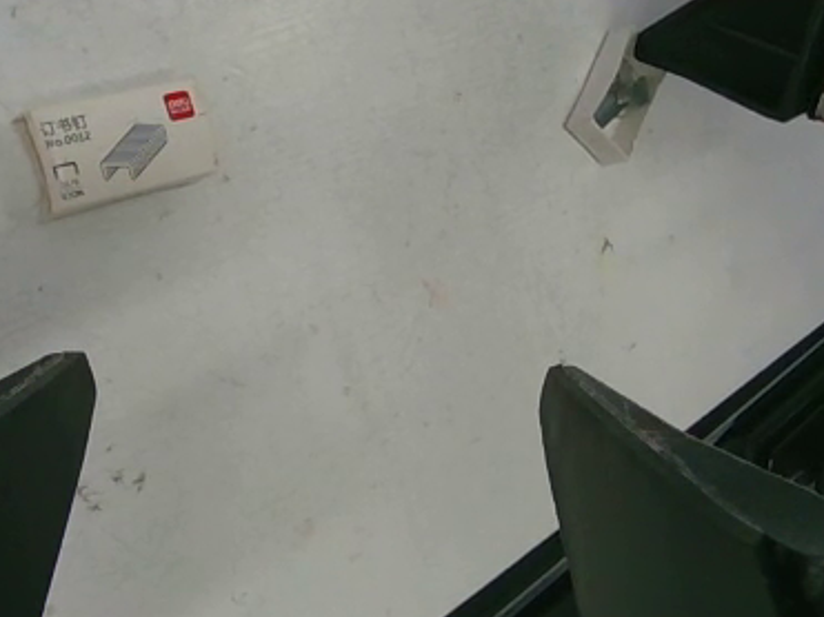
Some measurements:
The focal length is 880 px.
lateral correction for the small white labelled staple box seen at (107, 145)	Left
forward reach from the jaw tips to the small white labelled staple box	10.7 cm
